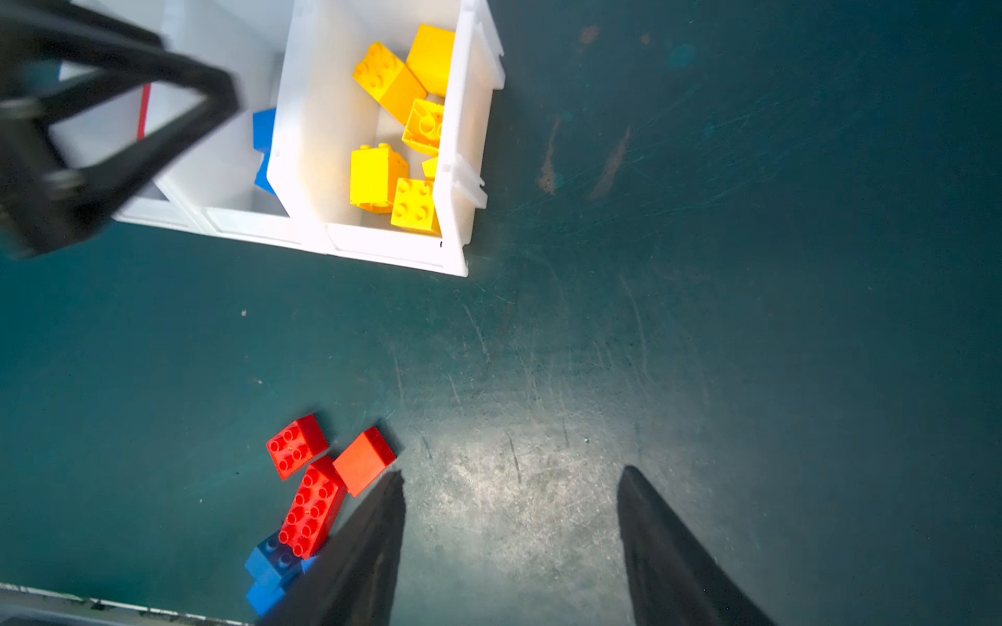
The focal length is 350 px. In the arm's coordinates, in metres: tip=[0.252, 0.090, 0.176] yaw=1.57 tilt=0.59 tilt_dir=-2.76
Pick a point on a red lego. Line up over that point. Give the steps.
Red lego: pixel (297, 444)
Spot straight below the gripper: (556, 396)
Error right in the picture ≈ -0.212 m
Error up in the picture ≈ -0.045 m
Picture right, in the arm's axes = (cos(yaw), sin(yaw)) = (cos(1.57), sin(1.57)) = (0.001, 1.000)
Picture up, in the arm's axes = (-sin(yaw), cos(yaw)) = (-1.000, 0.001)
Move = error right × picture right + error up × picture up = -0.212 × (0.001, 1.000) + (-0.045) × (-1.000, 0.001) = (0.045, -0.212) m
Goal = tip + move = (0.252, 0.090) + (0.045, -0.212) = (0.297, -0.122) m
Length of the move = √(0.045² + (-0.212)²) = 0.217 m
Lined up to begin with (within 0.02 m)? 0.217 ≥ 0.02, so no
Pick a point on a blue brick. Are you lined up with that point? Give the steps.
Blue brick: pixel (273, 564)
Spot straight below the gripper: (556, 396)
Error right in the picture ≈ -0.220 m
Error up in the picture ≈ -0.128 m
Picture right, in the arm's axes = (cos(yaw), sin(yaw)) = (cos(1.57), sin(1.57)) = (0.001, 1.000)
Picture up, in the arm's axes = (-sin(yaw), cos(yaw)) = (-1.000, 0.001)
Move = error right × picture right + error up × picture up = -0.220 × (0.001, 1.000) + (-0.128) × (-1.000, 0.001) = (0.128, -0.220) m
Goal = tip + move = (0.252, 0.090) + (0.128, -0.220) = (0.380, -0.130) m
Length of the move = √(0.128² + (-0.220)²) = 0.255 m
Lined up (within 0.02 m)? 0.255 ≥ 0.02, so no
